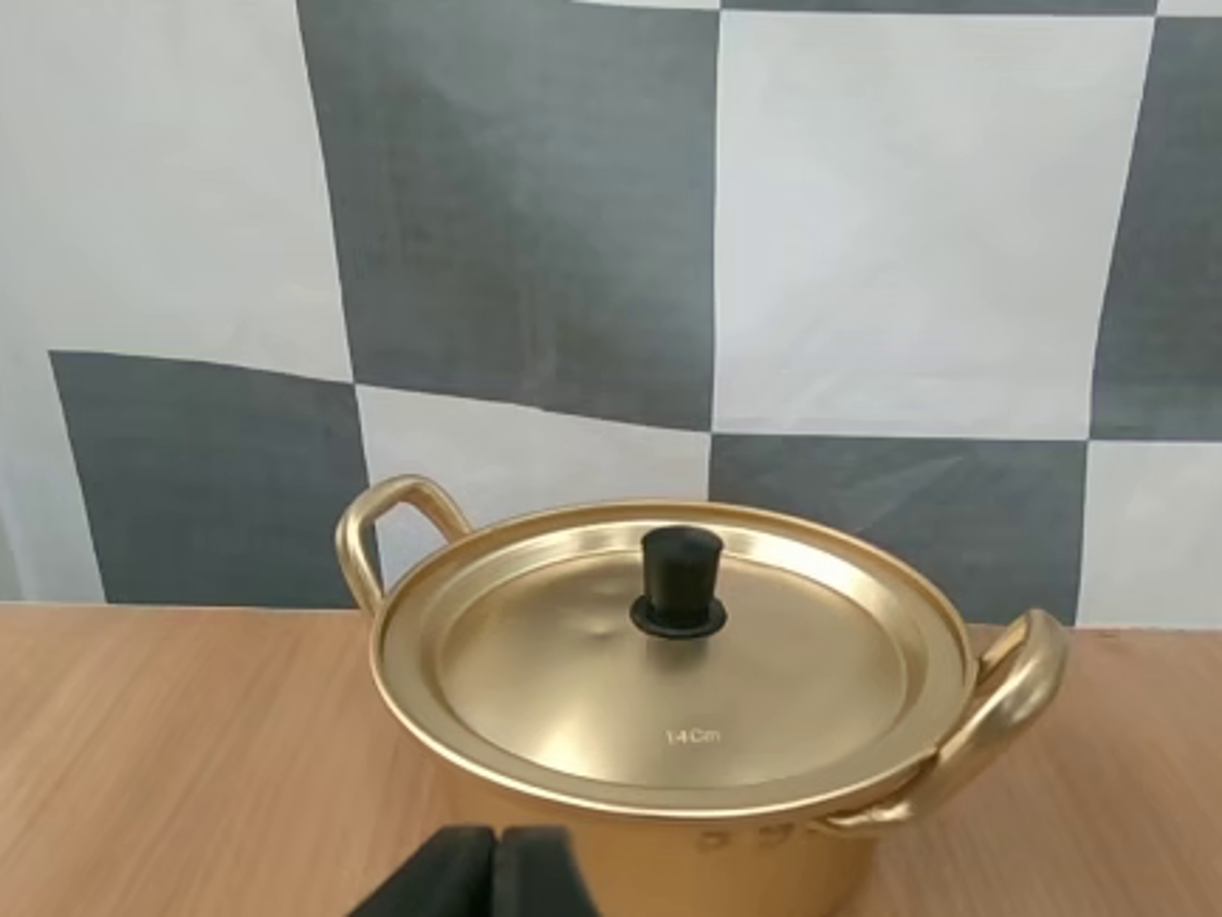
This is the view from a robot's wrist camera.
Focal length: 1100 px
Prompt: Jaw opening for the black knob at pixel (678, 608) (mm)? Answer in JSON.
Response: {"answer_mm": 20}

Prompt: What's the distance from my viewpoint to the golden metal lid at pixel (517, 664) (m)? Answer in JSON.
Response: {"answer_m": 0.312}

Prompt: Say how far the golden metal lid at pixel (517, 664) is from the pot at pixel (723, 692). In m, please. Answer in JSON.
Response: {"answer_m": 0.059}

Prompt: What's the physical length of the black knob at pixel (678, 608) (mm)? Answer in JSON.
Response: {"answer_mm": 32}

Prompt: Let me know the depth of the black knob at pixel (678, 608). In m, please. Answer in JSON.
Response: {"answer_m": 0.319}

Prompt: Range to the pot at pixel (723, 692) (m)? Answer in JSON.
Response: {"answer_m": 0.296}

